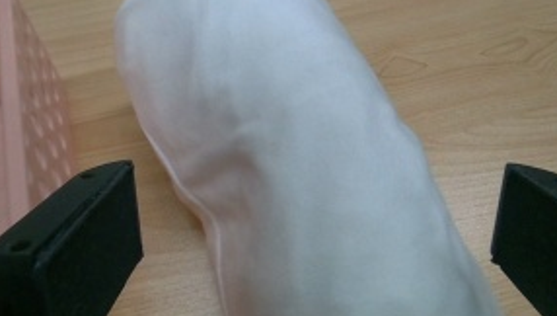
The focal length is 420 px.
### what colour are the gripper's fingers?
the gripper's fingers are black.

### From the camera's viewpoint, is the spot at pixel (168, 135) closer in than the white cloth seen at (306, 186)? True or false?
false

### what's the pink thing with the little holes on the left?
a plastic basket, partly in view

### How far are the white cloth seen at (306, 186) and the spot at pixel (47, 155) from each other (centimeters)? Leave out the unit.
11.0

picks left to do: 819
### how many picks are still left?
819 picks

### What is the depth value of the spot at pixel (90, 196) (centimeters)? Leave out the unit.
7.9

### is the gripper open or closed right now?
it's open, with its fingers wide apart.

